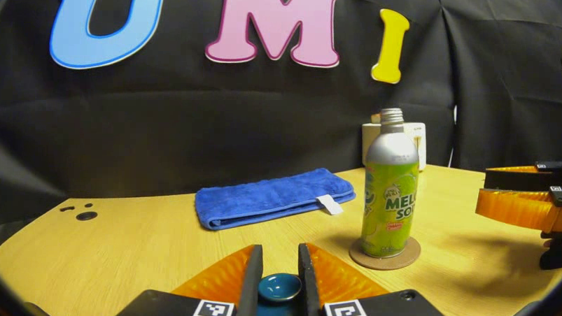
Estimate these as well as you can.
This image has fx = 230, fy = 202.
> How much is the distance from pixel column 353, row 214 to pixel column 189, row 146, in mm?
404 mm
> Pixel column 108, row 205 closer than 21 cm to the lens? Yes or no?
No
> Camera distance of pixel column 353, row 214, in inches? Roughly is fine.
15 in
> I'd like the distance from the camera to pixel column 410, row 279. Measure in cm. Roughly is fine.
18 cm
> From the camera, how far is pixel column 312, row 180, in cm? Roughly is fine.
55 cm
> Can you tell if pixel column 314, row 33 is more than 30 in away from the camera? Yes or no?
No
